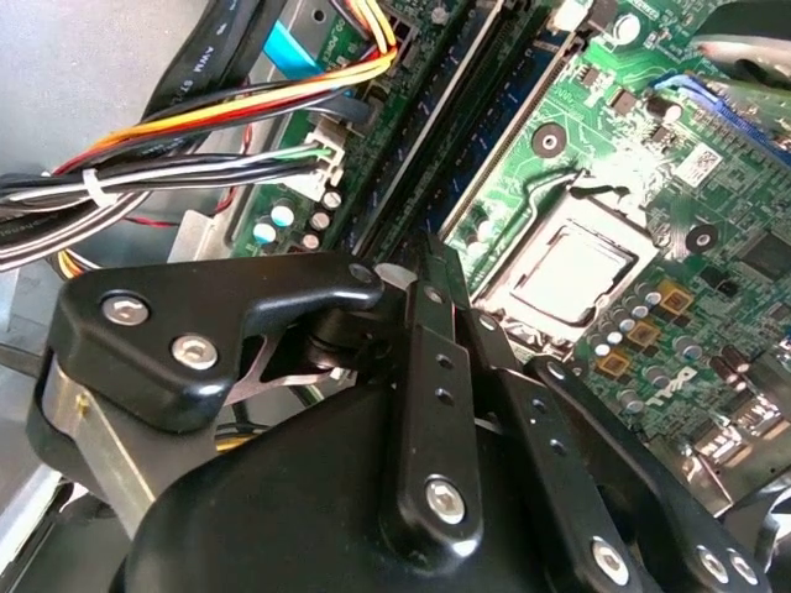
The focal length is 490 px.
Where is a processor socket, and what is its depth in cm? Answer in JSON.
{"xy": [570, 266], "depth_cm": 18.6}
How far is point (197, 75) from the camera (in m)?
0.11
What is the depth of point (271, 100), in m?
0.11
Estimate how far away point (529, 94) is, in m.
0.15
